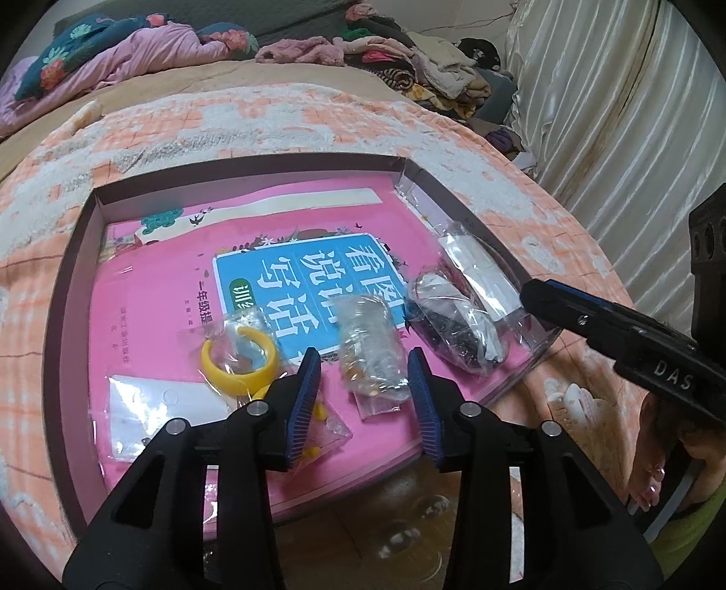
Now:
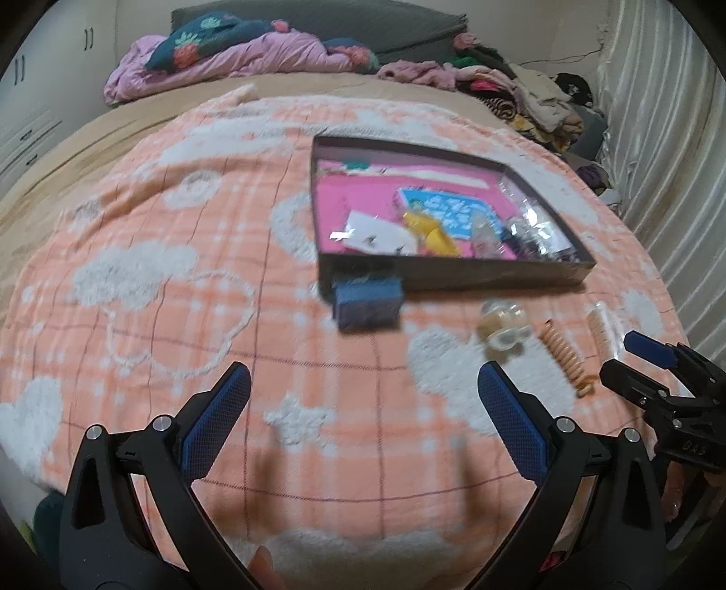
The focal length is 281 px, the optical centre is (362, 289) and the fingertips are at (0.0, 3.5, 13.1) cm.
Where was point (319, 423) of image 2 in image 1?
out of view
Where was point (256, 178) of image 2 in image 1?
[34, 290]
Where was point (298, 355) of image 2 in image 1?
out of view
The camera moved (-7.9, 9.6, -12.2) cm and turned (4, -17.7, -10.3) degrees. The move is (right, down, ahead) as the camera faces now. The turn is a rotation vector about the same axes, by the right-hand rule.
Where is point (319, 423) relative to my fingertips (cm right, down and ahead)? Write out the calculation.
In image 1: out of view, so can't triangulate
Depth by eye ≈ 14.4 cm
Right of the camera ≈ -2.4 cm
Down from the camera ≈ 7.5 cm
From the fingertips = (right, down, depth) - fingertips = (-2.4, 7.5, 14.4) - (0.0, 3.5, 13.1) = (-2.4, 4.0, 1.3) cm
Is that point where the fingertips would close? no
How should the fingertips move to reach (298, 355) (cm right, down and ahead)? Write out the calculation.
In image 1: out of view, so can't triangulate
Depth by eye ≈ 16.7 cm
Right of the camera ≈ -3.9 cm
Down from the camera ≈ 4.1 cm
From the fingertips = (right, down, depth) - fingertips = (-3.9, 4.1, 16.7) - (0.0, 3.5, 13.1) = (-3.9, 0.6, 3.6) cm
Is that point where the fingertips would close? no
